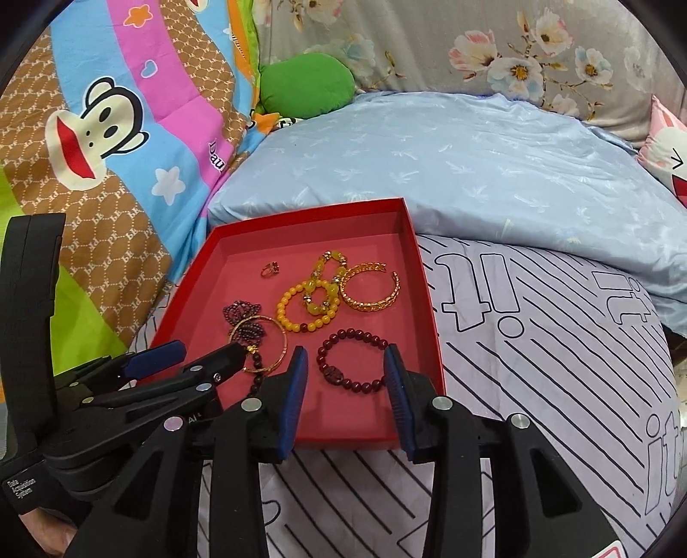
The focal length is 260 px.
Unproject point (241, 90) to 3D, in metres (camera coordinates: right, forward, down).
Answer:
(-0.255, 0.490, -0.494)

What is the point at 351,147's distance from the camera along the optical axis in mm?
448

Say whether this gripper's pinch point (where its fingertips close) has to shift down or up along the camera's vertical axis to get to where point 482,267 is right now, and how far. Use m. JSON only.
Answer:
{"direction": "up", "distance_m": 0.059}

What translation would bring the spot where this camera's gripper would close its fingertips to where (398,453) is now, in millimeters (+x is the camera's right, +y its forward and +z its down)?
(36, 25, 75)

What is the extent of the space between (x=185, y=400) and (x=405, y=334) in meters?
0.175

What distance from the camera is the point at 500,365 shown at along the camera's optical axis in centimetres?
18.0

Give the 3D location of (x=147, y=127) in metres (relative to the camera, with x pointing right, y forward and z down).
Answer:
(-0.333, 0.295, -0.273)

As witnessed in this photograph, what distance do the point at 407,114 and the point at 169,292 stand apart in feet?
2.260

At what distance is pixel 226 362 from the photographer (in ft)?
0.454

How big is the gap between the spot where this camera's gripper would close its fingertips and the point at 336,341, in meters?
0.095

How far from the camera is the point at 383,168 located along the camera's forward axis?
0.364 meters

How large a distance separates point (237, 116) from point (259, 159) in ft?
0.438

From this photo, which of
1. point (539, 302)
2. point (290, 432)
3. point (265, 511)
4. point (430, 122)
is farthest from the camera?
point (430, 122)

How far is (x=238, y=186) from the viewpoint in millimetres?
416

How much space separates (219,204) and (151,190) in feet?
0.402

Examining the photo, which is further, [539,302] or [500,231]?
[500,231]

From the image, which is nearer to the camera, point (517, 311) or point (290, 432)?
point (290, 432)

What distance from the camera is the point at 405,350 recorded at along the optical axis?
0.681ft

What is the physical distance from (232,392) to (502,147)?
0.566 meters

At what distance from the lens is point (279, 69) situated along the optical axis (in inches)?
25.63

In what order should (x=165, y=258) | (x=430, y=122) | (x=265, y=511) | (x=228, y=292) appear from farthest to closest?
(x=430, y=122)
(x=165, y=258)
(x=228, y=292)
(x=265, y=511)

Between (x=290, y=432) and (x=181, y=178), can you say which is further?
(x=181, y=178)

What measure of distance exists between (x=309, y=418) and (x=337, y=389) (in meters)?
0.031

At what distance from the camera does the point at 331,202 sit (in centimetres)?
32.2

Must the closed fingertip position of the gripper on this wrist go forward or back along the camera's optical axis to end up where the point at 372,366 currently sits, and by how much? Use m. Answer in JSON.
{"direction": "forward", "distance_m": 0.075}

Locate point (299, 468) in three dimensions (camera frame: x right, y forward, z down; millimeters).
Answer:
(-32, 156, 128)

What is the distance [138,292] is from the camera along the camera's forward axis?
0.933 ft
